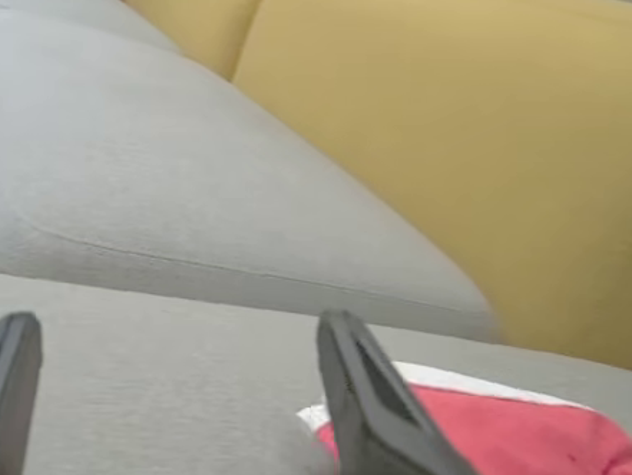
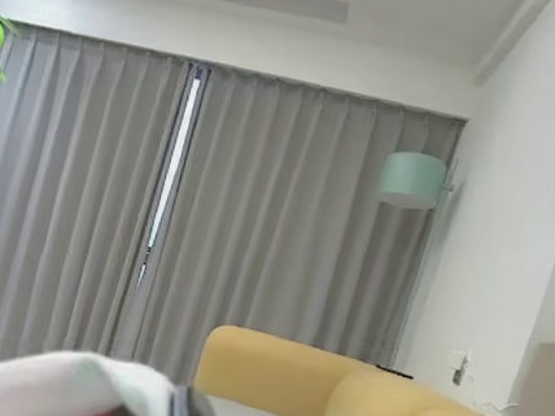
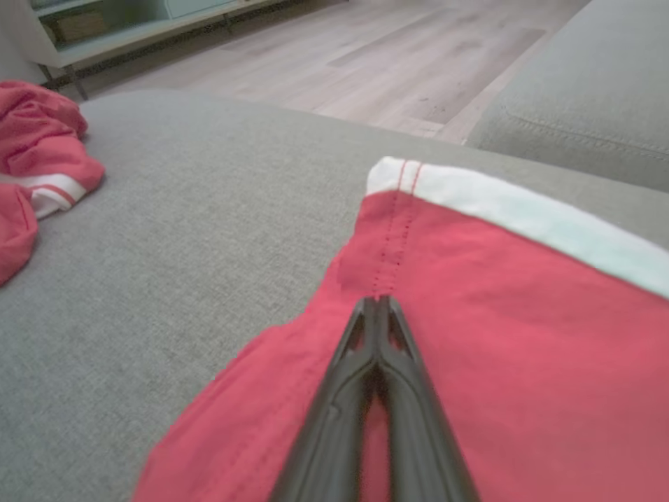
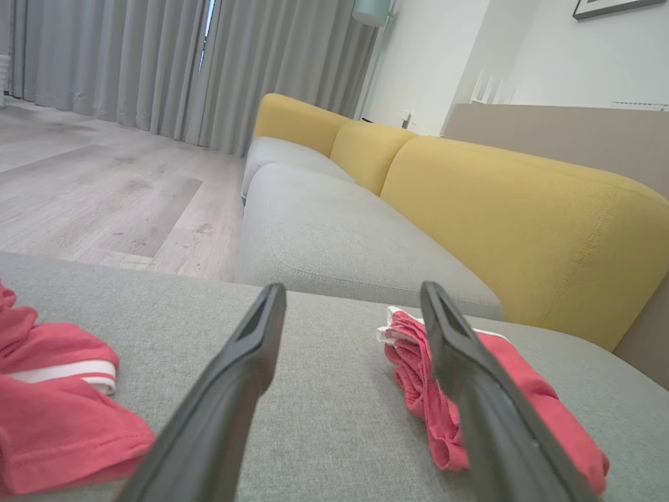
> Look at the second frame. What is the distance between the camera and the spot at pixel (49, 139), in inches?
Roughly 149.7 inches from the viewpoint.
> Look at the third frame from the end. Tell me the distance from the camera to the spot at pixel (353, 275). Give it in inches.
Depth: 143.8 inches.
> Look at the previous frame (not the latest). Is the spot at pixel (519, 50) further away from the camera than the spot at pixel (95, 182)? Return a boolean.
True
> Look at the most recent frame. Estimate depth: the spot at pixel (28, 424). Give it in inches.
About 5.6 inches.
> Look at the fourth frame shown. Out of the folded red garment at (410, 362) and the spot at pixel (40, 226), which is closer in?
It's the folded red garment at (410, 362).
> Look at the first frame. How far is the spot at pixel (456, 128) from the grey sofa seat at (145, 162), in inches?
~18.4 inches
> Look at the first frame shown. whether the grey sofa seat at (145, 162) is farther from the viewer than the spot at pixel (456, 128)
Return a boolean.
False
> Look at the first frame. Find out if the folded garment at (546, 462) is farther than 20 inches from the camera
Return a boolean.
False
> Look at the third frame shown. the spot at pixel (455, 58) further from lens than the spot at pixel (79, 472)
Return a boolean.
True
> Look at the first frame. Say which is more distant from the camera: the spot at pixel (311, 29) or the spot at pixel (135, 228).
The spot at pixel (311, 29).
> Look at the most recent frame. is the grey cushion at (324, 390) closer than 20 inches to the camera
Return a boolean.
True
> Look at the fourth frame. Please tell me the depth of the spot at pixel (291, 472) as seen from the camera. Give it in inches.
7.6 inches, roughly.
